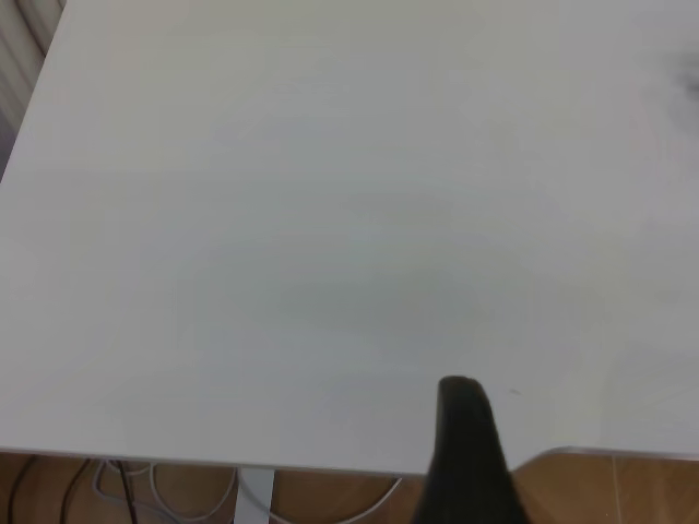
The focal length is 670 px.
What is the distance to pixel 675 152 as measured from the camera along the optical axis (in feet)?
1.857

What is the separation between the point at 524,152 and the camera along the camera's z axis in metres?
0.568

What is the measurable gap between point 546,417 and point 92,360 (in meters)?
0.325

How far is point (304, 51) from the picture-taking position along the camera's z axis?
62.0 cm

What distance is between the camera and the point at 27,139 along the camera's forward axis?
0.579 m

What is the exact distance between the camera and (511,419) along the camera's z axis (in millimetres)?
466

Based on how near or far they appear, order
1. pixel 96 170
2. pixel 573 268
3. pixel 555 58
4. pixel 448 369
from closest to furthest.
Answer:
pixel 448 369 < pixel 573 268 < pixel 96 170 < pixel 555 58

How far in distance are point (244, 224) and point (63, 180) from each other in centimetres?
15.7

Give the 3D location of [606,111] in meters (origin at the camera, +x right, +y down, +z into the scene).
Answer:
(0.217, -0.138, 0.586)

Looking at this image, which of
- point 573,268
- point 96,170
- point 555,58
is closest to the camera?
point 573,268

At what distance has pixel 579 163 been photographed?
56.2cm

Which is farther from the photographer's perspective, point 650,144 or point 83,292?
point 650,144

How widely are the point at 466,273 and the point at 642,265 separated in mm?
135

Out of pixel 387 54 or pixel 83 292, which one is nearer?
pixel 83 292

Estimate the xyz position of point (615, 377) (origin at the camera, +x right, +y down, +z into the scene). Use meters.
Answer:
(0.184, 0.076, 0.479)

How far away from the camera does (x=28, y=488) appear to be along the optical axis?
1.131m

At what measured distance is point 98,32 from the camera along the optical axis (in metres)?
0.633

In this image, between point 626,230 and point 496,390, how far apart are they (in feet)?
0.567

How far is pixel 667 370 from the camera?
48.1 centimetres

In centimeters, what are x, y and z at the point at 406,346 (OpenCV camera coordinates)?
(3.7, 5.6, 49.0)

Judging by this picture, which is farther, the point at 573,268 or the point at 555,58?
the point at 555,58

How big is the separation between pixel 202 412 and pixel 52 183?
239mm

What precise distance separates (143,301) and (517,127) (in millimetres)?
342
